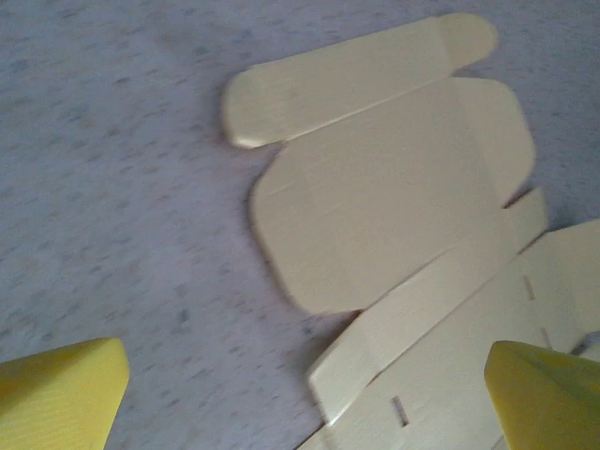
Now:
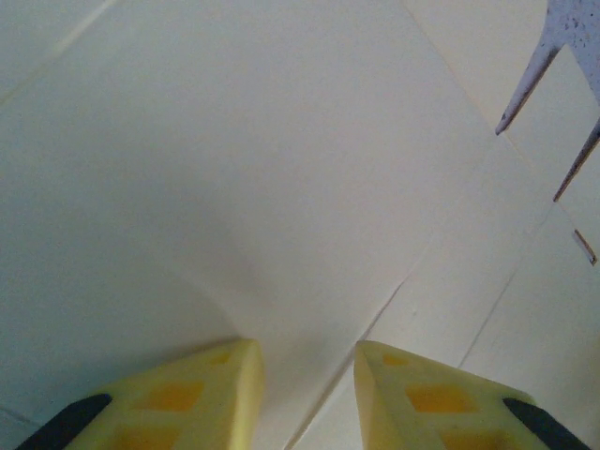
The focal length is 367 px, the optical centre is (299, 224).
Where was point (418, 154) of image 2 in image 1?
[461, 218]
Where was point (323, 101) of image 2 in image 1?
[428, 188]
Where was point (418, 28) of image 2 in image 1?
[466, 165]
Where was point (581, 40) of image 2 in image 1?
[535, 183]
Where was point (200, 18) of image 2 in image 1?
[393, 149]
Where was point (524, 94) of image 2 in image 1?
[507, 202]
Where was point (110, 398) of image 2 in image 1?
on the gripper
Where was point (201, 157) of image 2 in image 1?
[386, 199]
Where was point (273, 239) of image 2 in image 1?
[404, 238]
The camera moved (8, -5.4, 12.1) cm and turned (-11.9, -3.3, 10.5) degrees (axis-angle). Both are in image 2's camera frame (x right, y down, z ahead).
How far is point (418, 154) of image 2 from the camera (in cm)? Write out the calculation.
Match in image 1: (461, 218)
Lens distortion: small
Without the rotation = (461, 218) rotated by (11.9, 3.3, -10.5) degrees = (482, 106)
Shift in x = 482 - 418 = 64 px
Pixels from centre = 482 - 299 = 183 px
Depth = (focal length * move right - pixels from centre * move ahead) / shift = (367 * 8 - 183 * 12.1) / 64 = (2936 - 2214.3) / 64 = 721.7 / 64 = 11.3 cm
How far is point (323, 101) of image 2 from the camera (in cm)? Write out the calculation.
Match in image 1: (428, 188)
Lens distortion: small
Without the rotation = (428, 188) rotated by (11.9, 3.3, -10.5) degrees = (443, 80)
Shift in x = 443 - 323 = 120 px
Pixels from centre = 443 - 299 = 144 px
Depth = (focal length * move right - pixels from centre * move ahead) / shift = (367 * 8 - 144 * 12.1) / 120 = (2936 - 1742.4) / 120 = 1193.6 / 120 = 9.9 cm
